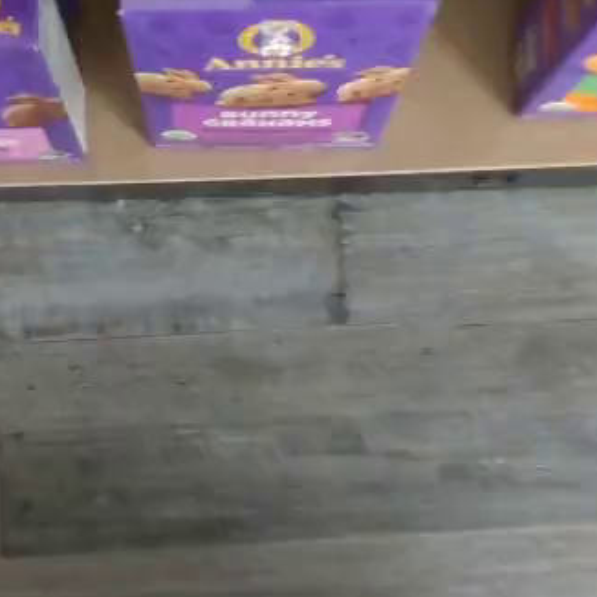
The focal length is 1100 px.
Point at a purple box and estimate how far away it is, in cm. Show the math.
Pixel: (284, 57)
Edge pixels: (132, 56), (414, 56)
Size in the image = 414 - 132 = 282 px
Actual size ≈ 13.5 cm
Distance = focal length · actual size / size in the image = 1100 · 13.5 / 282 = 52.7 cm
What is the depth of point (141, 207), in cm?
74.7
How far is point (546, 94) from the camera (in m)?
0.629
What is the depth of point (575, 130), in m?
0.676
